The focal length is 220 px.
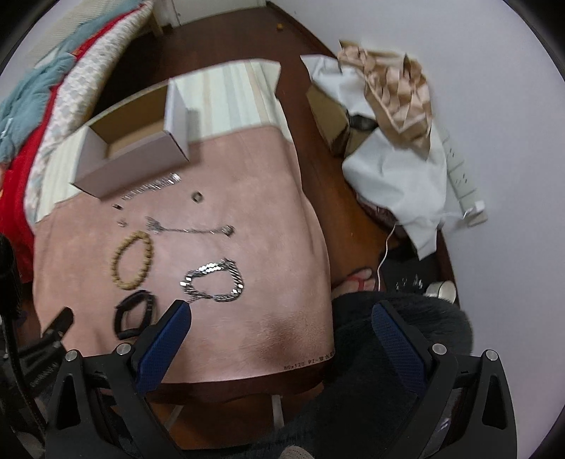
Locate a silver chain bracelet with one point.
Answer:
(216, 279)

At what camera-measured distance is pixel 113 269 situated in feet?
0.767

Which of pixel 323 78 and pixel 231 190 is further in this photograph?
pixel 323 78

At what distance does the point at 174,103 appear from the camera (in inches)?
8.80

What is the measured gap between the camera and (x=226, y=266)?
0.787 ft

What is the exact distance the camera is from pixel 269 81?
0.347 meters

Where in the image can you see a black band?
(133, 314)

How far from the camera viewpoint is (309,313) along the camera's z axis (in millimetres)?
231

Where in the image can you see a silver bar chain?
(152, 185)

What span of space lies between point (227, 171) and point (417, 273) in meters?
0.696

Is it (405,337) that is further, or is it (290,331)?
(290,331)

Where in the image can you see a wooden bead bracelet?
(133, 260)

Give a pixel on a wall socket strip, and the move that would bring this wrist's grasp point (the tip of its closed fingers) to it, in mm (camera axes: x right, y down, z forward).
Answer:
(462, 177), offset (531, -221, 325)

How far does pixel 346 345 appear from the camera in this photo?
0.791 ft

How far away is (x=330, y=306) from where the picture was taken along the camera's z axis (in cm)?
24.4

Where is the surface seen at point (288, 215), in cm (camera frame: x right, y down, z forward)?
(0.8, -2.9, 25.3)

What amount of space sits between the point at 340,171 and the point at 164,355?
2.574ft

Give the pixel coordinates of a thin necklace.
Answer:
[191, 229]

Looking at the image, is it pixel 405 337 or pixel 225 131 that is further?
pixel 225 131

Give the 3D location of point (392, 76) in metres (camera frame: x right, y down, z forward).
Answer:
(0.334, -0.490, 0.451)

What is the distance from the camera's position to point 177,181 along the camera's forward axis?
0.262 meters

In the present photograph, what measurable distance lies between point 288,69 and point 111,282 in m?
1.193

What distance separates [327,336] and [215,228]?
0.180 m
